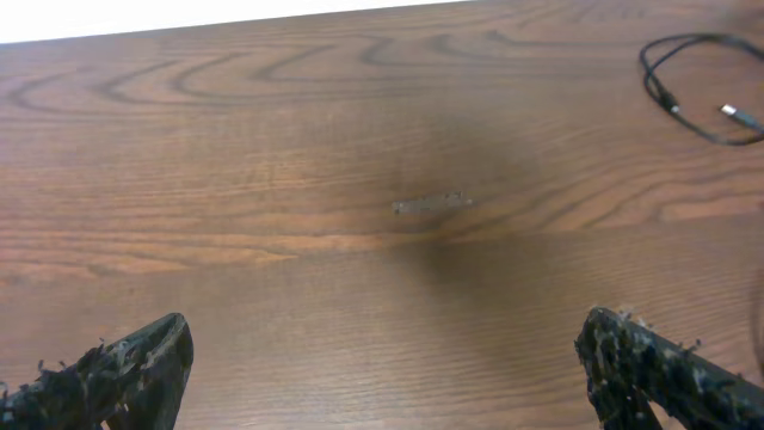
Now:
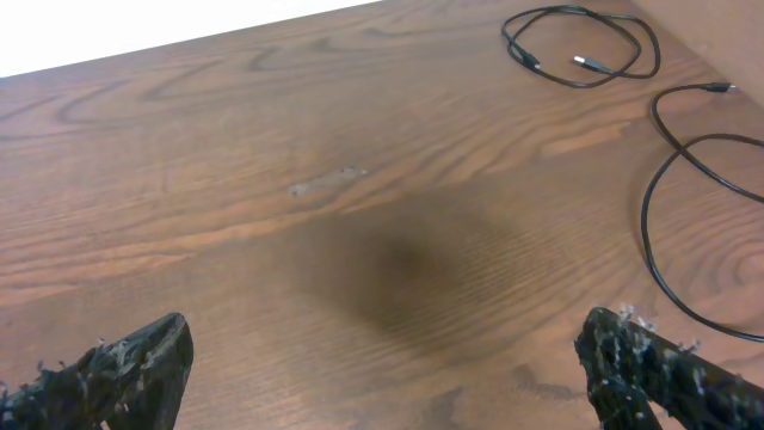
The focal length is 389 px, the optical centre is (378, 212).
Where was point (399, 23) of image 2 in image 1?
[525, 29]
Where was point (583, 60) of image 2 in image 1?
[733, 111]
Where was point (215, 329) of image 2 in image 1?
[310, 337]
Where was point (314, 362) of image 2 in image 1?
[400, 392]
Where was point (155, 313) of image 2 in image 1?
[257, 310]
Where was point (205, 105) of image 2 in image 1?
[316, 95]
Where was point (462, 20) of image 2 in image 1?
[596, 36]
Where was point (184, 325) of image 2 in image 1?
on the gripper
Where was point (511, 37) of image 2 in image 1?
[650, 67]
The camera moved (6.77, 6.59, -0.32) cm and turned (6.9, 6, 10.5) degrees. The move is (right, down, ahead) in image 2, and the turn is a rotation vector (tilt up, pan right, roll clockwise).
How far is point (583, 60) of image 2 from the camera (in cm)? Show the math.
Match in image 1: (733, 111)
Lens distortion: small
With the camera's turn undone = (733, 111) rotated by (-6.9, -6, -10.5) degrees = (639, 113)
Parallax in x = 639 − 583 = 56 px
Pixels from centre = 639 − 378 = 261 px
Depth = (focal length × move right − pixels from centre × move ahead) ÷ parallax = (389 × 6.77 − 261 × (-0.32)) ÷ 56 = (2633.53 − (-83.52)) ÷ 56 = 2717.05 ÷ 56 = 48.5 cm
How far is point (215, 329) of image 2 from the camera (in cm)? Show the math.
Match in image 1: (310, 337)
Lens distortion: small
With the camera's turn undone = (310, 337) rotated by (-6.9, -6, -10.5) degrees = (293, 409)
Parallax in y = 409 − 329 = 80 px
Pixels from centre = 409 − 212 = 197 px
Depth = (focal length × move down − pixels from centre × move ahead) ÷ parallax = (389 × 6.59 − 197 × (-0.32)) ÷ 80 = (2563.51 − (-63.04)) ÷ 80 = 2626.55 ÷ 80 = 32.8 cm
